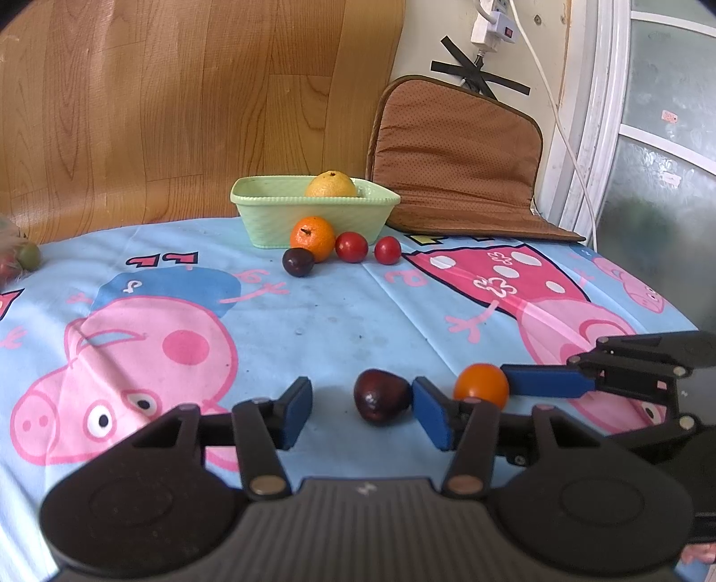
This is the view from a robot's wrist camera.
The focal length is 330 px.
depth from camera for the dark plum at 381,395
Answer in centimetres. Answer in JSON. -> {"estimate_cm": 14.5}
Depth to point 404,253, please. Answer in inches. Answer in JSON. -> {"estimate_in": 13.1}
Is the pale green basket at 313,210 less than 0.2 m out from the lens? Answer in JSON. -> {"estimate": false}
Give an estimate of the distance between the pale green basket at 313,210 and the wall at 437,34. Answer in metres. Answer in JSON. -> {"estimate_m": 0.396}
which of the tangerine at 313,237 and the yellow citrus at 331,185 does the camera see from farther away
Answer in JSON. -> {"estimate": "yellow citrus"}
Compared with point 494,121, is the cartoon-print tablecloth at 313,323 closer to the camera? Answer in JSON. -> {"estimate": true}
